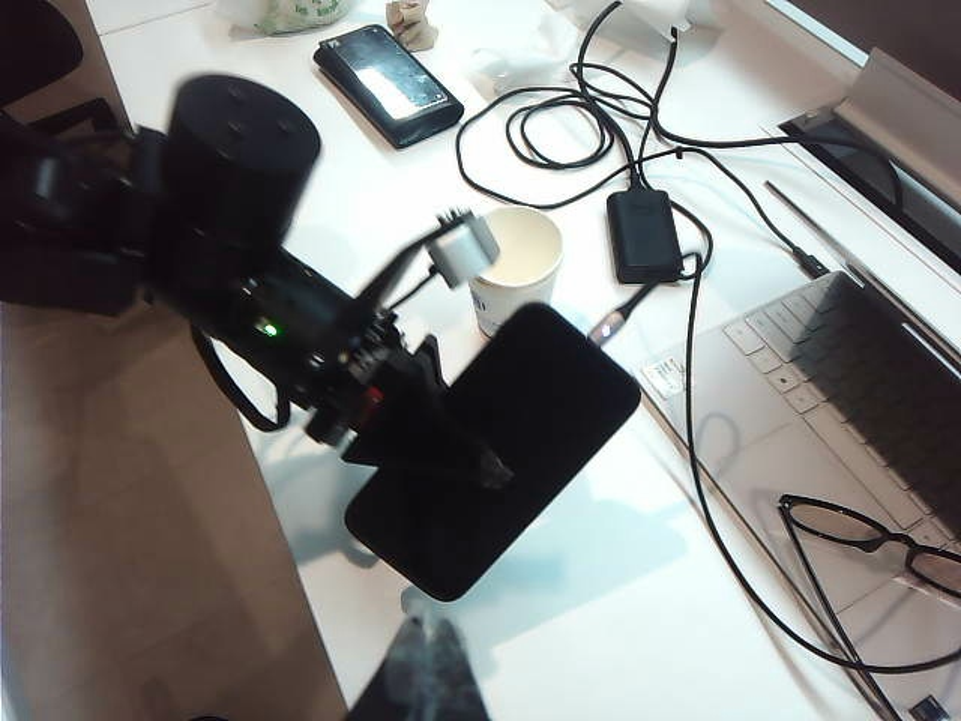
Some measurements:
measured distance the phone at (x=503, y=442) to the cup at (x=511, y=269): 15.3 cm
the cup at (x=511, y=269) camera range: 47.8 cm
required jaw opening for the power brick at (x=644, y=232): 5.4 cm
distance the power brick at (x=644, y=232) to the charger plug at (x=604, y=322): 11.0 cm
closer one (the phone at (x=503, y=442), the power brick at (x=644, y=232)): The phone
